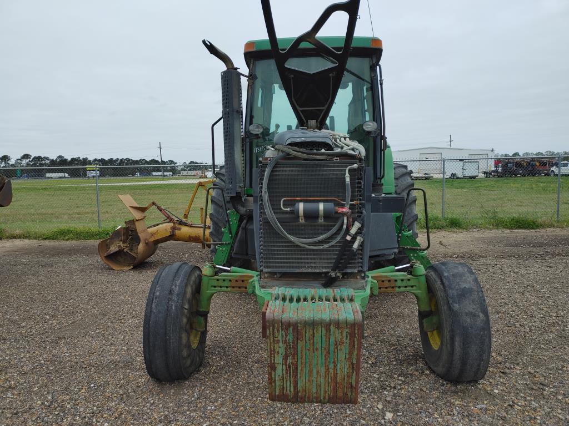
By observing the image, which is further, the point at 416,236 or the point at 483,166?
the point at 483,166

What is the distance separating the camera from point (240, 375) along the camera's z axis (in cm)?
319

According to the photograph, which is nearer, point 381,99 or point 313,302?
point 313,302

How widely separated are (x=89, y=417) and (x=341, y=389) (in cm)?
165

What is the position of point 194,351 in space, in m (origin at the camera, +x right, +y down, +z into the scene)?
(-0.69, 1.06, 3.18)

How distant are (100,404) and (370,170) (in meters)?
2.48

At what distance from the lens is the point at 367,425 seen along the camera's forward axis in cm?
255

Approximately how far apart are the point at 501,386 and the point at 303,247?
1711mm

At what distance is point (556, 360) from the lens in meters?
3.30

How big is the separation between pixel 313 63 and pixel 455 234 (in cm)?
645

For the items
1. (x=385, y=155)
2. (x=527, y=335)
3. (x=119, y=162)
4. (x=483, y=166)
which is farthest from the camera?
(x=483, y=166)

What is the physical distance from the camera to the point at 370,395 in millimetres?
2877

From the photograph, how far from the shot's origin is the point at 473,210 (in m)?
11.8

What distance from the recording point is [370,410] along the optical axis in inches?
106

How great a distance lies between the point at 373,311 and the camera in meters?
4.59

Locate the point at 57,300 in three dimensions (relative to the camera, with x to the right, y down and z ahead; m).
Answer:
(-2.81, 1.09, 5.16)

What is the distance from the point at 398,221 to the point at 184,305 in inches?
111

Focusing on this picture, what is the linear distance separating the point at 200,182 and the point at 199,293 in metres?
3.40

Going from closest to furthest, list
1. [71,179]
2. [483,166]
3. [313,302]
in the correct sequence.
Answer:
[313,302] → [71,179] → [483,166]

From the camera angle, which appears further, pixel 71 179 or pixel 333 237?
pixel 71 179

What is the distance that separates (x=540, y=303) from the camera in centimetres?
467

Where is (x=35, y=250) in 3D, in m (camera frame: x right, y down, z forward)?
(-4.97, 0.76, 8.30)

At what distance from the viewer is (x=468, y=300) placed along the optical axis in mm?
2826
